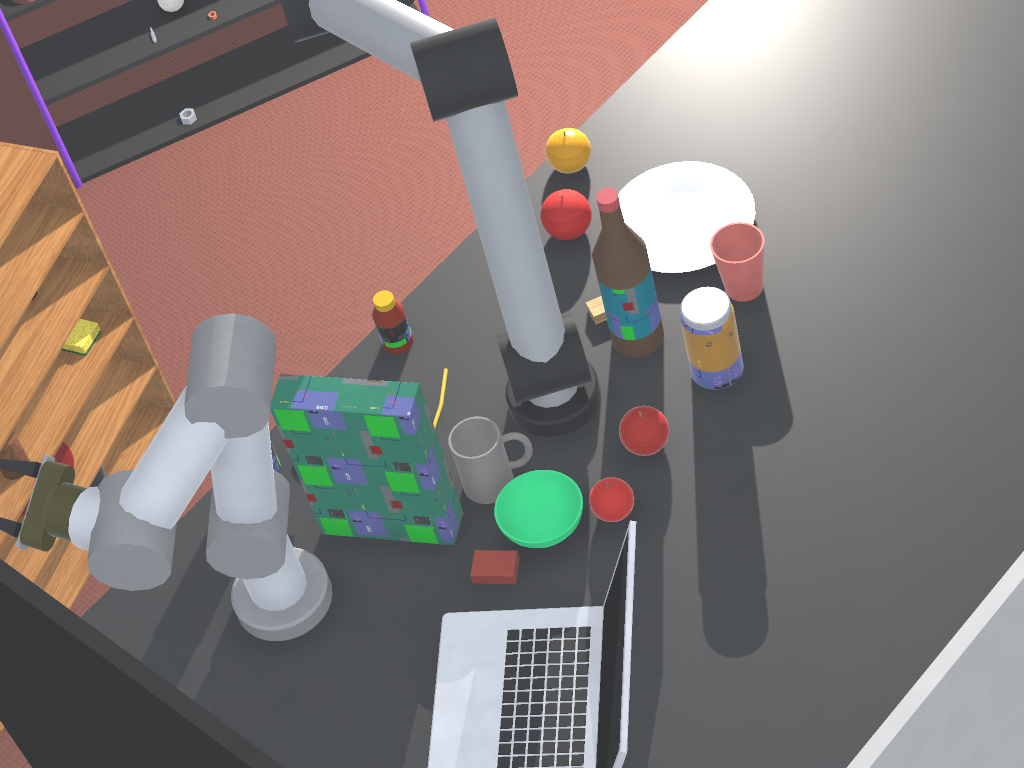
[request] What's the length of the vector from the block located at (596, 310) to the bottle located at (626, 282) in meters? Just the number.
[reply] 0.18
[request] Tell me the distance between the cup located at (739, 259) and the laptop located at (537, 683). [meters] Just the number.
[reply] 0.74
[request] What's the camera's distance to the cup located at (739, 259) in meters? Just the number.
[reply] 3.47
[request] what is distance of the block located at (596, 310) to the camera
[meters] Just the number.
[reply] 3.48
[request] In this picture, how far from the camera is the laptop located at (537, 683) in meters? Just the number.
[reply] 3.11
[request] Estimate the distance from the camera to the bottle located at (626, 282). [meters] Just the number.
[reply] 3.31
